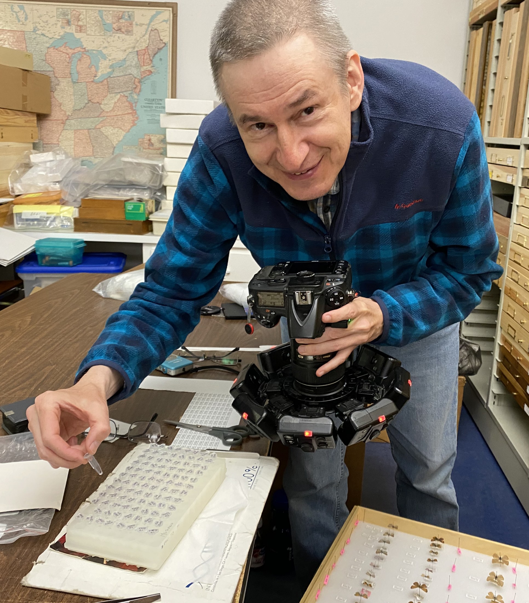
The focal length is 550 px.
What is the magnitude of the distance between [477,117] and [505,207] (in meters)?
1.39

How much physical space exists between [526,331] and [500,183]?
3.09ft

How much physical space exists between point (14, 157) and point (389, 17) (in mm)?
2040

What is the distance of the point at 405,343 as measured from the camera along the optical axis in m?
1.01

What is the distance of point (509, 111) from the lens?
2.25 meters

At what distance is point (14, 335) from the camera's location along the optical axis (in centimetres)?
147

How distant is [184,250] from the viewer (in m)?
1.08

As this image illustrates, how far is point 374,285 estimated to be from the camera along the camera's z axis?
1.16 metres

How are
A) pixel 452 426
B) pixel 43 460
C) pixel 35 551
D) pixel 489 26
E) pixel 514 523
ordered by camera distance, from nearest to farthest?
pixel 35 551 → pixel 43 460 → pixel 452 426 → pixel 514 523 → pixel 489 26

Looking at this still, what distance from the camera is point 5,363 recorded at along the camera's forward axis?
4.27ft

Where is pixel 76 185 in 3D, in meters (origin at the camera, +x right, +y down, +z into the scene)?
(-0.98, -0.60, 2.88)

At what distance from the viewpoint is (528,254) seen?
2.00 m

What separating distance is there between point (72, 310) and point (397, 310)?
3.56 ft

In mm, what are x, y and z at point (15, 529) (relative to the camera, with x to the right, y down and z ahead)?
(-345, 315, 764)

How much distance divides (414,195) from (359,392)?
1.36 ft

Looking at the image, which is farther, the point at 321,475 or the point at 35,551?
the point at 321,475

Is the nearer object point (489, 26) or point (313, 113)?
point (313, 113)

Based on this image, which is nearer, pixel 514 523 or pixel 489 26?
pixel 514 523

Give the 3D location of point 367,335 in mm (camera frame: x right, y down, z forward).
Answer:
(168, 55, 902)

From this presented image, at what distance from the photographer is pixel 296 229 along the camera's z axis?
1.06 metres

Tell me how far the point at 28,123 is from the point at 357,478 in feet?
7.83

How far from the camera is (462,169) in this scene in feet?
3.36

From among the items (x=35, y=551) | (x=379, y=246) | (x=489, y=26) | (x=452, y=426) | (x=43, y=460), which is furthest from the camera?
(x=489, y=26)
